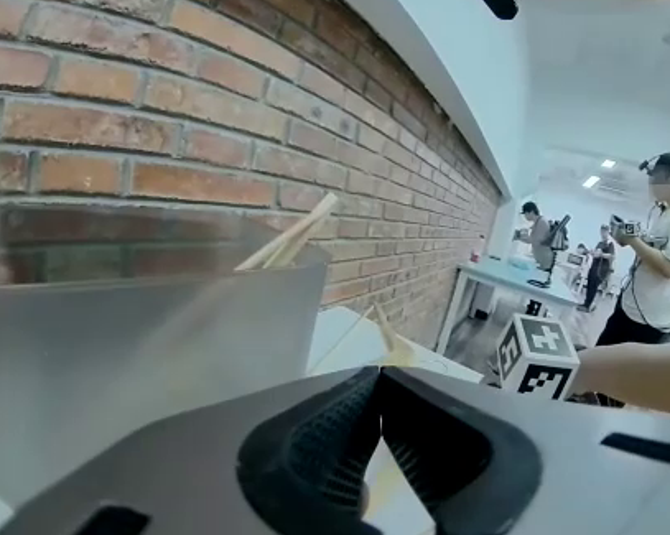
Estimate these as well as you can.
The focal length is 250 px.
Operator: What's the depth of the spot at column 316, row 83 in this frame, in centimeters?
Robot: The depth is 41.5 cm.
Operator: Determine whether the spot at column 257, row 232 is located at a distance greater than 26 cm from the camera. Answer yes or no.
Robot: yes
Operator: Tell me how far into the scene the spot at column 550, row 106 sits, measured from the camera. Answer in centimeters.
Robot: It's about 168.7 cm away.
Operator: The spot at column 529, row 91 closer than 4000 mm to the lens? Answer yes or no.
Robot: yes
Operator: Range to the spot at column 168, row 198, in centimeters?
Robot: 32.3 cm from the camera.
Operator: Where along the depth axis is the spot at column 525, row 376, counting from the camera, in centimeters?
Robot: About 18.9 cm.
